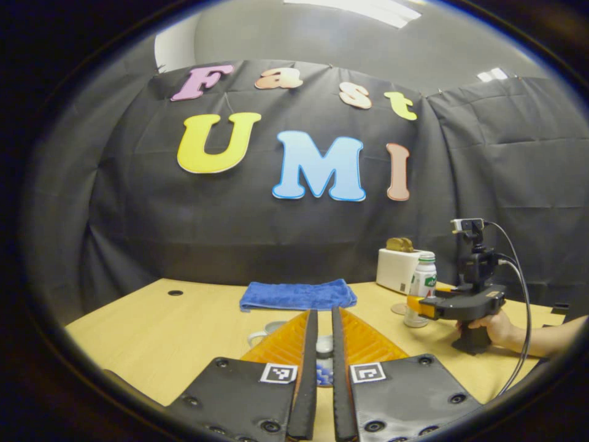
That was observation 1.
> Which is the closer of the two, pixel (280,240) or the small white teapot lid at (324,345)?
The small white teapot lid at (324,345), I think.
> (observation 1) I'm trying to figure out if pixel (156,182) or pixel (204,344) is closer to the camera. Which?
Pixel (204,344) sits closer.
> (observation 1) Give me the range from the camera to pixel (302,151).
Estimated at 30.9 in.
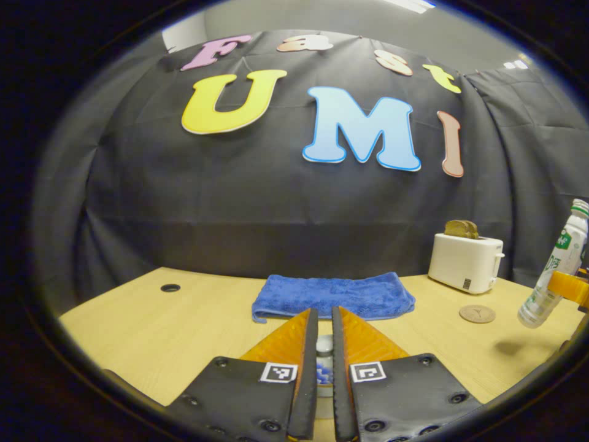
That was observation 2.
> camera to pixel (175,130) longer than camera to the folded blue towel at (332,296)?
Yes.
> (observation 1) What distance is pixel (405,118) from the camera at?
It's about 34.2 in away.
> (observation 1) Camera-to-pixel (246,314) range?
Approximately 19.6 in.
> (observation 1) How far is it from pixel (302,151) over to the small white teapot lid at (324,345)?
Around 32.1 in, point to point.
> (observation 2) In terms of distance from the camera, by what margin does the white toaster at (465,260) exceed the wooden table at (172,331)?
Around 4.7 in deeper.
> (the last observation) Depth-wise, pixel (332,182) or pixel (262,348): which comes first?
Should be pixel (262,348).
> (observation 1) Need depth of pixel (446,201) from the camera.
Its depth is about 30.9 in.
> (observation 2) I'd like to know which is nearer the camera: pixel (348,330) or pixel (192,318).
Pixel (348,330) is closest.
